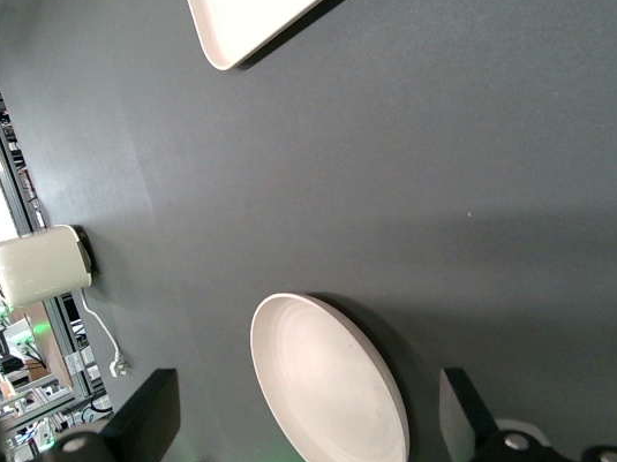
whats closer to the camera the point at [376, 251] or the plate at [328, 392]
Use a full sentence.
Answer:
Of the plate at [328, 392] and the point at [376, 251], the one nearer the lens is the point at [376, 251].
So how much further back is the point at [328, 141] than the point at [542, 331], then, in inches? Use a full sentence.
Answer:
The front-to-back separation from the point at [542, 331] back to the point at [328, 141] is 3.4 in.
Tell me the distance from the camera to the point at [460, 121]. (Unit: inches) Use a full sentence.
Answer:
The point at [460, 121] lies at roughly 9.9 in from the camera.
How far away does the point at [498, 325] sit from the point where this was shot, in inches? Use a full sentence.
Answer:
The point at [498, 325] is at a depth of 10.6 in.
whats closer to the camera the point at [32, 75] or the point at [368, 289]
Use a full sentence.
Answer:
When the point at [32, 75] and the point at [368, 289] are compared by distance to the camera, the closer is the point at [368, 289].
